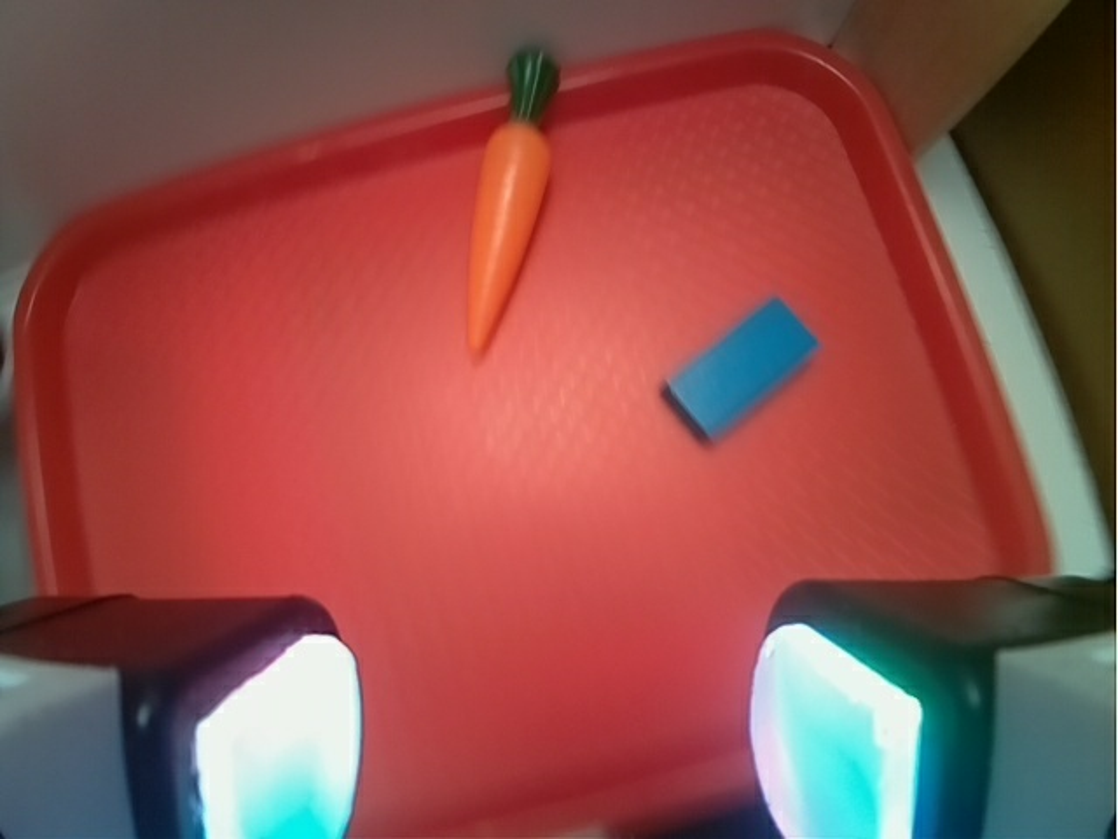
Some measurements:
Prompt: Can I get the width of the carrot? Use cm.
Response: Best guess: 2.9cm.

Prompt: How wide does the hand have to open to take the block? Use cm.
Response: That'd be about 3.2cm.

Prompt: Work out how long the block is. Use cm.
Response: I'd put the block at 6.6cm.

